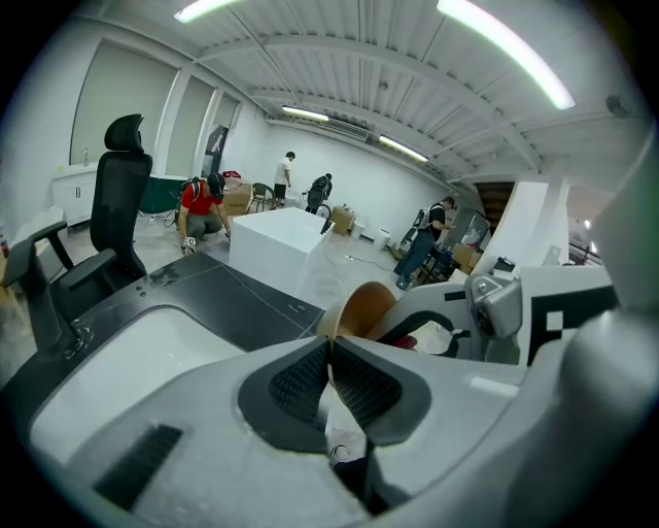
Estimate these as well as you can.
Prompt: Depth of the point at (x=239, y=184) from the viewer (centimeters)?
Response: 253.5 cm

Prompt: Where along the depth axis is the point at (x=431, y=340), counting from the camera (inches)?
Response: 61.2 in

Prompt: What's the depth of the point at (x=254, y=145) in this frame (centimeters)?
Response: 380.7 cm

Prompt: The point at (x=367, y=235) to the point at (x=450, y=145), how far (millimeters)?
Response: 3195 mm

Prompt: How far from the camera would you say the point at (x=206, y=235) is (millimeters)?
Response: 1807 mm

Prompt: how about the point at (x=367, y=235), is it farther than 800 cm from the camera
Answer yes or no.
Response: No

